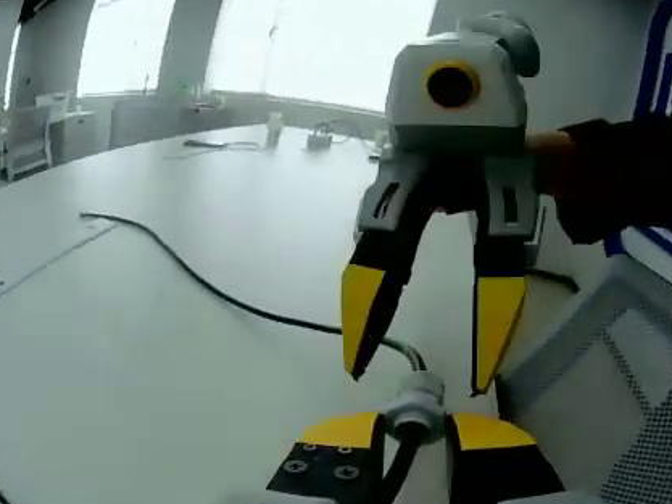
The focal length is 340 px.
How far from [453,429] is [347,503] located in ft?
0.16

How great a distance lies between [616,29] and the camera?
139.1 centimetres

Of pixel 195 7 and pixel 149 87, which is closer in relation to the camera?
pixel 195 7

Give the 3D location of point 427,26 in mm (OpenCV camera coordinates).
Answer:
(557, -1616, 1978)

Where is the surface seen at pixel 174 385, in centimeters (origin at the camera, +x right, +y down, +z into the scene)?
(-13.9, 10.6, 24.5)

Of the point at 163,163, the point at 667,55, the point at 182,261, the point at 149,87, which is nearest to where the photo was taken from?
the point at 182,261

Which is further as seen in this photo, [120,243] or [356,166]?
[356,166]

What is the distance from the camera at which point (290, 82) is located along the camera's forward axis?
247.2 centimetres

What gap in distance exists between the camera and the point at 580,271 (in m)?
2.11

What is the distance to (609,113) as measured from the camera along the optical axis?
5.446 ft

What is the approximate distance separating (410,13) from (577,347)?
2540mm

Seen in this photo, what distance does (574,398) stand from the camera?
0.20 metres

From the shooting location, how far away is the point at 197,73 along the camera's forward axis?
261.0 cm

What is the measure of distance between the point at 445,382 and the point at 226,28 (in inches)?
127.06

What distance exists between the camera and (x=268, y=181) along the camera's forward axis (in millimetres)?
831

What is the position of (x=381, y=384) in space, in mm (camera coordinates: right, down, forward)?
(36, 114, 277)

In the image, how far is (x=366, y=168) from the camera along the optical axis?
45.35 inches

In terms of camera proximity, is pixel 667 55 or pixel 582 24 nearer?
pixel 667 55

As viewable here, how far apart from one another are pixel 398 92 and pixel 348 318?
4.63 inches

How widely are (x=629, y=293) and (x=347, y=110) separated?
8.010 feet

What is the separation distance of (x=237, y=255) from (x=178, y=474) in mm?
318

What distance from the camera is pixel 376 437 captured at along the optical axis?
94mm

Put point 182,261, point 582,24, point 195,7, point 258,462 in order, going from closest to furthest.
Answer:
point 258,462 < point 182,261 < point 582,24 < point 195,7
